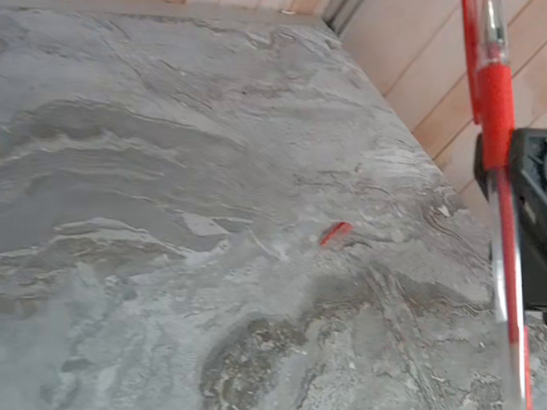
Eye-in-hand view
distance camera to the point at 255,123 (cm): 55
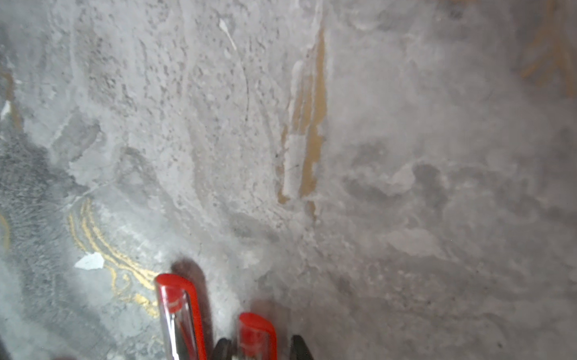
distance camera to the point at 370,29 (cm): 9
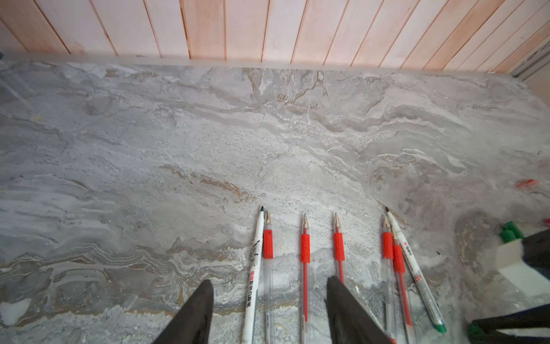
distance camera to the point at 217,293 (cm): 19
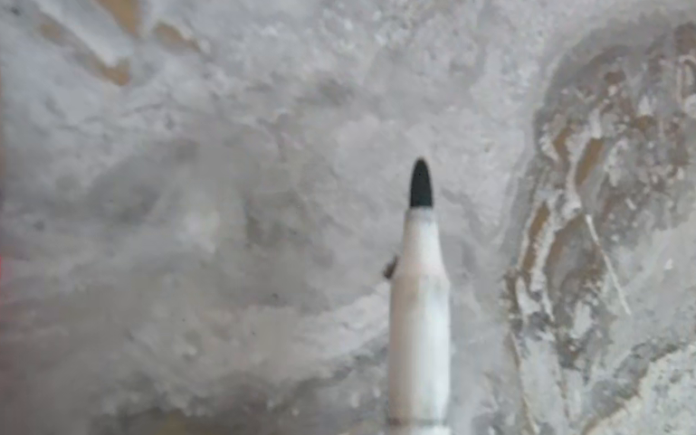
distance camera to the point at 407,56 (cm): 12
